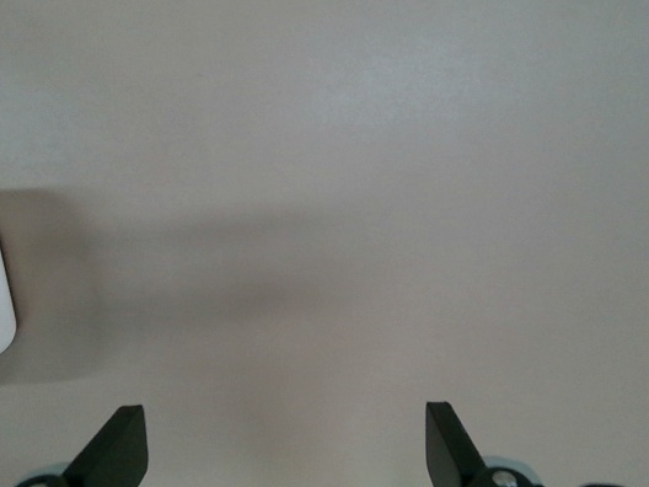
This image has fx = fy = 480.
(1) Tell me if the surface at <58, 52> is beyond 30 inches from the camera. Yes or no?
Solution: no
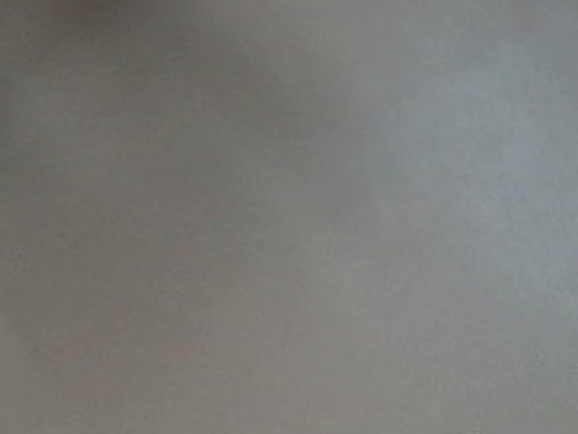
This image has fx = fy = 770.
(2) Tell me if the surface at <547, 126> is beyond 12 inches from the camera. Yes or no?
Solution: yes
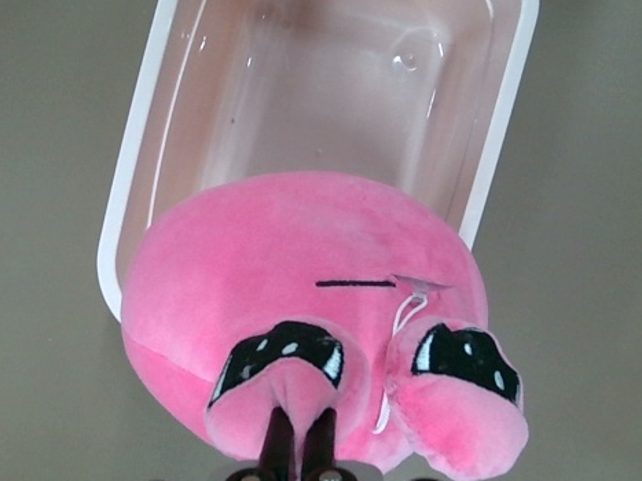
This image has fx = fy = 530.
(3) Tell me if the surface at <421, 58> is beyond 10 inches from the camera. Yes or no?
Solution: yes
